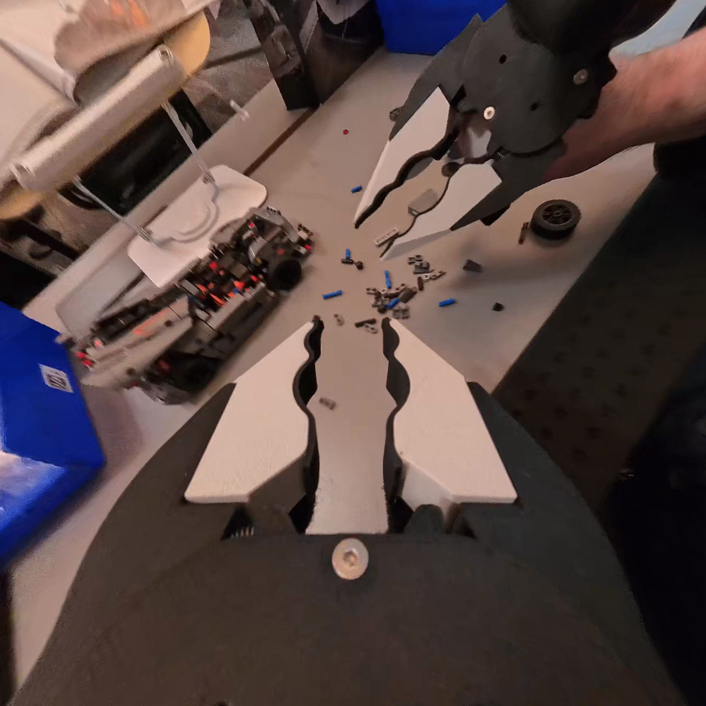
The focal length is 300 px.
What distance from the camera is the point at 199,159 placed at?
0.449m

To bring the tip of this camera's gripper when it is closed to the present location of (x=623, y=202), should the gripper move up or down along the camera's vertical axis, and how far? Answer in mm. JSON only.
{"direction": "up", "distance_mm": 142}

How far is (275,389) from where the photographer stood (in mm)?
90

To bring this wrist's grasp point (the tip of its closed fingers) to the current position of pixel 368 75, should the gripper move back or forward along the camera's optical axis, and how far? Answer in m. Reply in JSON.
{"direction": "forward", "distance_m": 0.368}

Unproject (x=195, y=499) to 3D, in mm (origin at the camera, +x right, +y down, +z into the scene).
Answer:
(-33, 31, 62)

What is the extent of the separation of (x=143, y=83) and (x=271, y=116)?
28.9cm

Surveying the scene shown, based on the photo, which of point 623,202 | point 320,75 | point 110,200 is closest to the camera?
point 623,202

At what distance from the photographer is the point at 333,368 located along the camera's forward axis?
0.324 meters

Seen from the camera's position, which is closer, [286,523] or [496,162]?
[286,523]

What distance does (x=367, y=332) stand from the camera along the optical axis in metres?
0.330

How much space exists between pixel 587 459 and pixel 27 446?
0.483 m

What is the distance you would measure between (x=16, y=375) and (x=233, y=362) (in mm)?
233

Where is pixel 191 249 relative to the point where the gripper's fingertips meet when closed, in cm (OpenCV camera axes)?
(-25.1, -14.4, 30.6)

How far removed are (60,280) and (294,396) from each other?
2.221ft

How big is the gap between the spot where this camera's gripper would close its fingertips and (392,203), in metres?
0.307

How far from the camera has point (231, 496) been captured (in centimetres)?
6.2

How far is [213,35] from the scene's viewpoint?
8.822 ft

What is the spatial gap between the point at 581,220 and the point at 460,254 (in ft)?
0.413

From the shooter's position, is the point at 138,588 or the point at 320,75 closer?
the point at 138,588

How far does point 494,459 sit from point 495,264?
30.4cm

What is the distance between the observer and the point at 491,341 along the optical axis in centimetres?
29.1

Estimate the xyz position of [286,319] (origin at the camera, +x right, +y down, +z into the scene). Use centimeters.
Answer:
(-8.2, -4.1, 36.6)

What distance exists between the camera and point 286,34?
0.440 metres

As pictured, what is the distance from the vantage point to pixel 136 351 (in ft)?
0.954

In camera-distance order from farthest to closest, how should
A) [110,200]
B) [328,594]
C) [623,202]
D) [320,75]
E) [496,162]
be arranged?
1. [110,200]
2. [320,75]
3. [623,202]
4. [496,162]
5. [328,594]

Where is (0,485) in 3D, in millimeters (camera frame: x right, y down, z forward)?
(-343, 129, 288)
